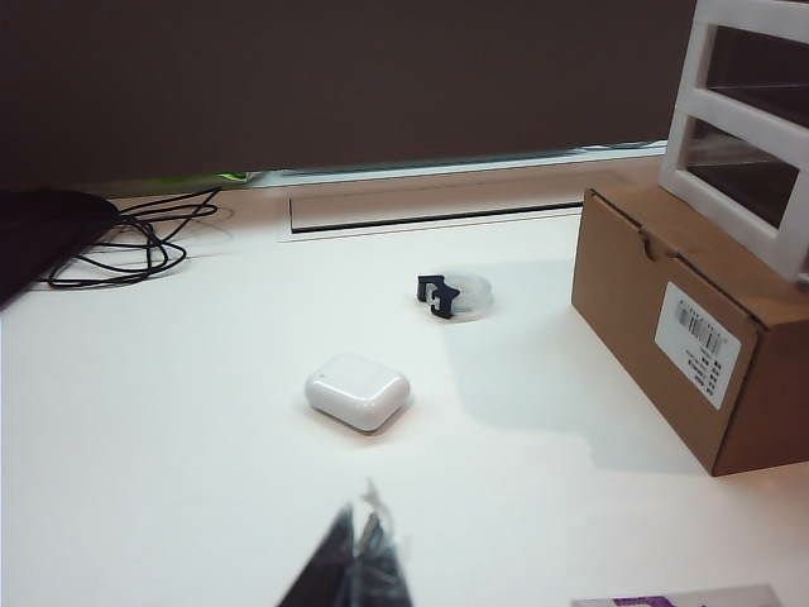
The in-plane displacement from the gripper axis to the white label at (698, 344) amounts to 14 centimetres to the right and 7 centimetres down.
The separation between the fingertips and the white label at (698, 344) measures 24 centimetres.
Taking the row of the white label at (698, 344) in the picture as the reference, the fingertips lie below it.
